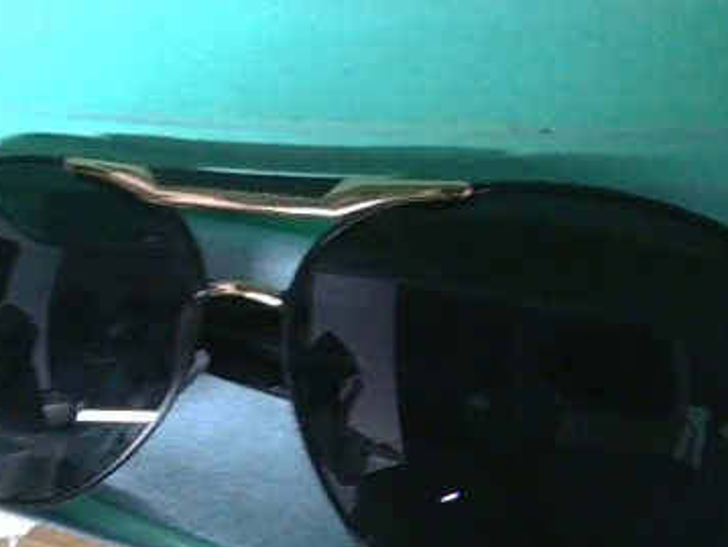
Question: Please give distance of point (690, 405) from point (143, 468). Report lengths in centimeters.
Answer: My estimate is 8.4 cm.

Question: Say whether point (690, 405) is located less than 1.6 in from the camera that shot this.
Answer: nope

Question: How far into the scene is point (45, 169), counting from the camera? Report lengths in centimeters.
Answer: Estimated at 11.4 cm.

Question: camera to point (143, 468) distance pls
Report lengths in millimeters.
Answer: Depth: 127 mm.

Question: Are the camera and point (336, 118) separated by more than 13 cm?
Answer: nope

